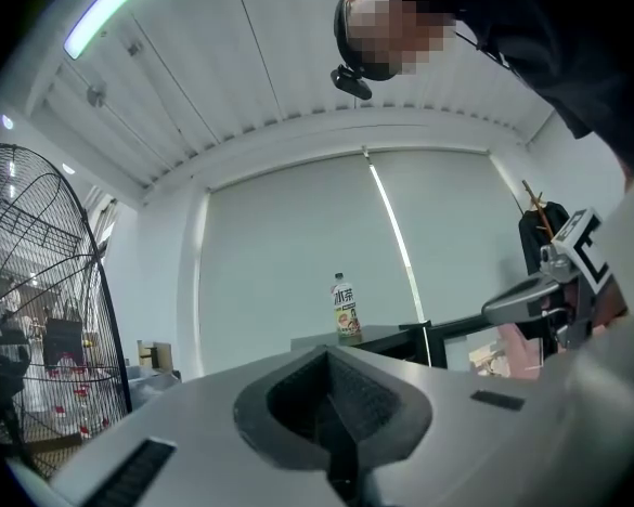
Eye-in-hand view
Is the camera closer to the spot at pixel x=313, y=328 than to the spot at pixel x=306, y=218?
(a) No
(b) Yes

(b)

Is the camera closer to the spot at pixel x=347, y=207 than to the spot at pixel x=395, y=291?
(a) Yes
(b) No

(b)

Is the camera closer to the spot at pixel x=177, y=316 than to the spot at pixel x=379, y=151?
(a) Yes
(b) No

(a)

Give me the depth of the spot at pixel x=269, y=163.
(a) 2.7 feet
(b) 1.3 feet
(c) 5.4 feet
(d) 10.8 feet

(c)

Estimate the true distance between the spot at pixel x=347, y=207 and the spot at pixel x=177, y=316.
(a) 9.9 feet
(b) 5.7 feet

(b)

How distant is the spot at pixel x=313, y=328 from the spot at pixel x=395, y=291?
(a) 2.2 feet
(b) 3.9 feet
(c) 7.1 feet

(a)

